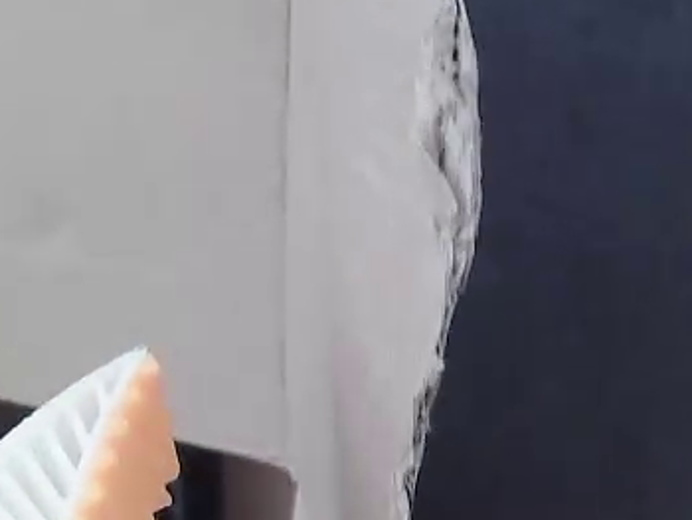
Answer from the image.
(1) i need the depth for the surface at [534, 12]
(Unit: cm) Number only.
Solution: 29.7
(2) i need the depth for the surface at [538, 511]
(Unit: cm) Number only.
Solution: 27.0
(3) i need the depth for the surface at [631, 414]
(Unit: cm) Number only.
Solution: 27.0
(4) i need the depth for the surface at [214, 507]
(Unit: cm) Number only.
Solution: 27.3
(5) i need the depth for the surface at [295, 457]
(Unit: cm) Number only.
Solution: 19.2
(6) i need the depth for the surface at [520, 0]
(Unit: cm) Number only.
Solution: 29.9
